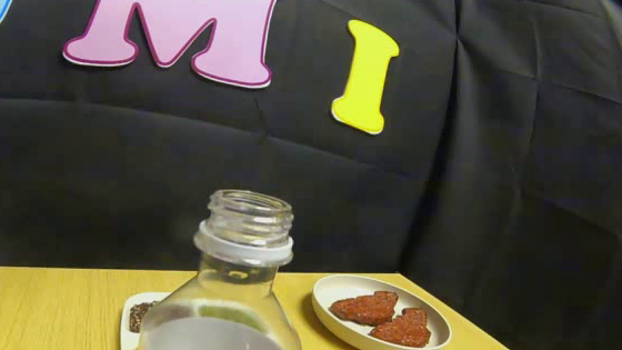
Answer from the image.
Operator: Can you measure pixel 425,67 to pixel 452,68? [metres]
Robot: approx 0.173 metres
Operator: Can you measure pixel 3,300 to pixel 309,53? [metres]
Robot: approx 0.672 metres
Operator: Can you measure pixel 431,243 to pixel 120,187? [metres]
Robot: approx 0.856 metres
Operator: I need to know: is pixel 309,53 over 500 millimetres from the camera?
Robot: Yes.
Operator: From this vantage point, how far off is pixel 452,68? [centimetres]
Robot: About 105.4 centimetres from the camera.
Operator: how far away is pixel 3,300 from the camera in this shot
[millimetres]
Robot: About 256 millimetres.
